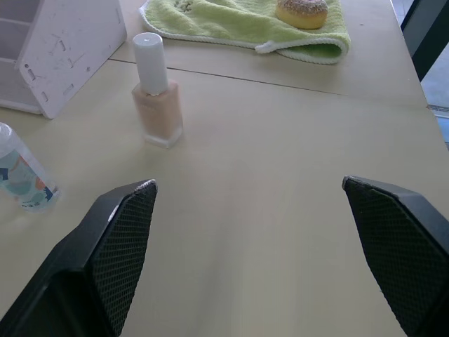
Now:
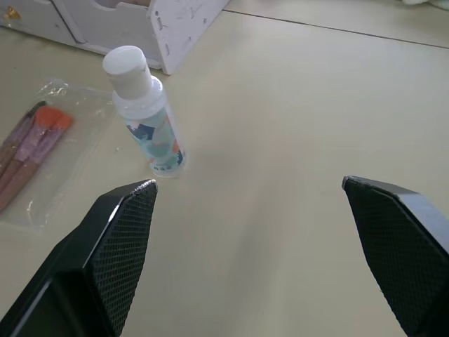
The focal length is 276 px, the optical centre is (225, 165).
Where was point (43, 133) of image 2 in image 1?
out of view
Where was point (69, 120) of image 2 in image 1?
out of view
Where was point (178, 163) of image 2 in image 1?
[47, 199]
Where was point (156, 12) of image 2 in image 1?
[26, 65]
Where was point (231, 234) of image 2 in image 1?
hidden
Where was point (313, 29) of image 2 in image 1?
[186, 74]
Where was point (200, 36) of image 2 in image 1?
[85, 82]
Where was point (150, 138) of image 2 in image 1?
[6, 178]
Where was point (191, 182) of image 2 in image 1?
[63, 215]
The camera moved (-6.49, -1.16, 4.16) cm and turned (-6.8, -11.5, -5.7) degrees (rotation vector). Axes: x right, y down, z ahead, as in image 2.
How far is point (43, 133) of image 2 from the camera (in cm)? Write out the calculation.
Match in image 1: out of view, so can't triangulate
Estimated depth ~ 25.3 cm
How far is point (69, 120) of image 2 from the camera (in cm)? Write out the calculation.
Match in image 1: out of view, so can't triangulate
Estimated depth ~ 26.2 cm
